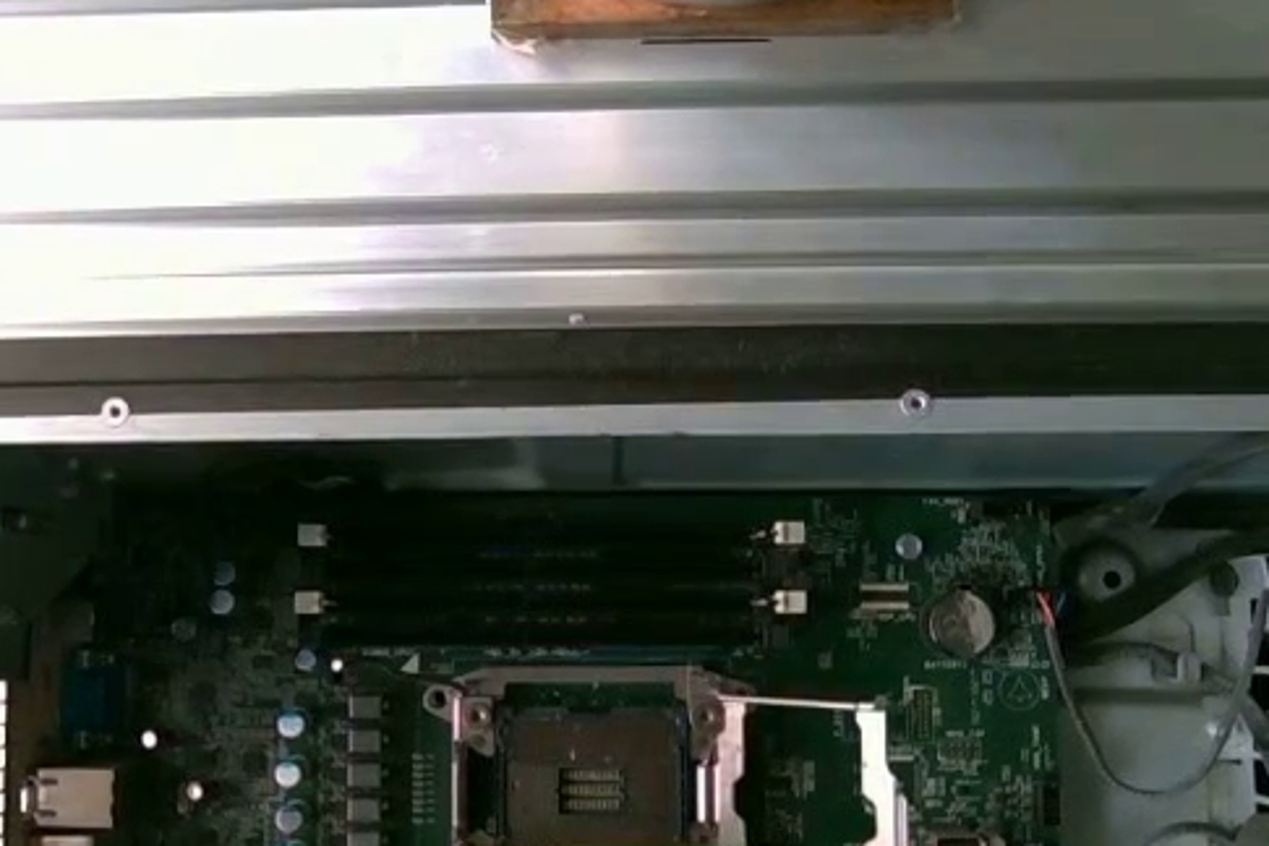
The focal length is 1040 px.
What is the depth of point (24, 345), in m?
0.182
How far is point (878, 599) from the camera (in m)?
0.320
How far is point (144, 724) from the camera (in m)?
0.325
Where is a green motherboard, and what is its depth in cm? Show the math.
Pixel: (265, 669)
Edge pixels: (120, 775), (1057, 791)
Span in the image = sqrt((1057 - 120)**2 + (791 - 775)**2) = 937 px
True span ~ 28.2 cm
Depth = focal length * true span / span in the image = 1040 * 28.2 / 937 = 31.3 cm
